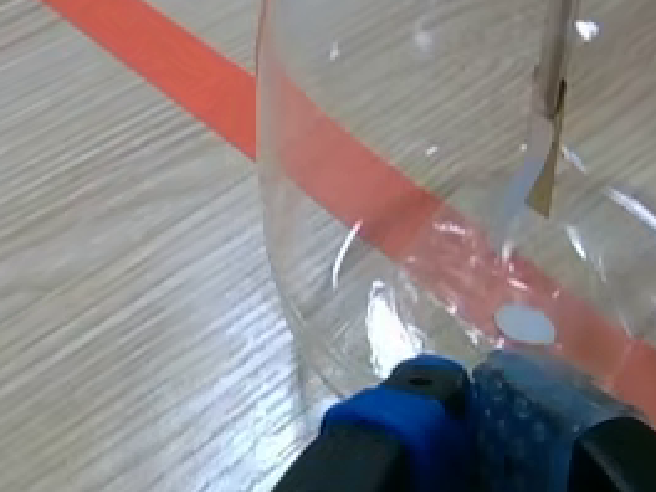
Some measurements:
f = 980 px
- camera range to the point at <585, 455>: 4 in.
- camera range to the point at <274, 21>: 6 in.
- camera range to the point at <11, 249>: 8 in.
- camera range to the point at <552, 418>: 4 in.
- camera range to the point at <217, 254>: 8 in.
